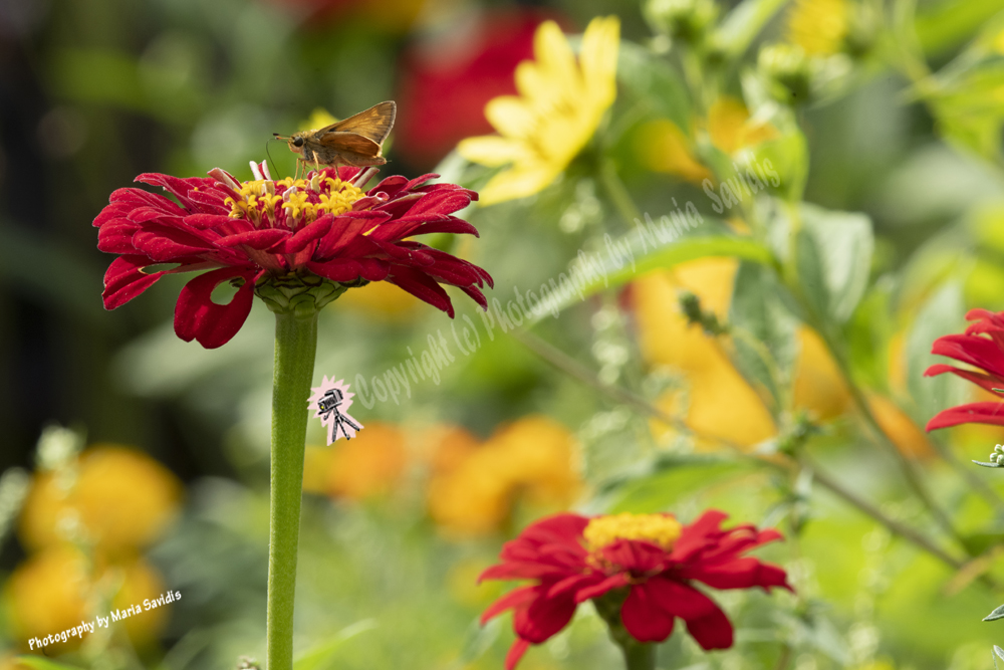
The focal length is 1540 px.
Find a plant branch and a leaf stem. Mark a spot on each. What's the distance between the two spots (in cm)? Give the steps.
Plant branch: pixel (762, 460), depth ≈ 40.7 cm
Leaf stem: pixel (890, 444), depth ≈ 40.9 cm
Gap across the image ≈ 3.4 cm
Depth gap = 40.9 - 40.7 = 0.2 cm
Distance = √(gap across the image² + depth gap²) = √(3.4² + 0.2²) = 3.4 cm
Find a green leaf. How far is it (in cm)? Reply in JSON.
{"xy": [641, 263], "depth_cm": 37.8}
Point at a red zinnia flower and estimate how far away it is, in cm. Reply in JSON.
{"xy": [281, 242], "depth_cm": 31.4}
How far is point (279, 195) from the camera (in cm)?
34.3
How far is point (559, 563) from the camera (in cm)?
35.0
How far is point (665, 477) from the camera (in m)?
0.406
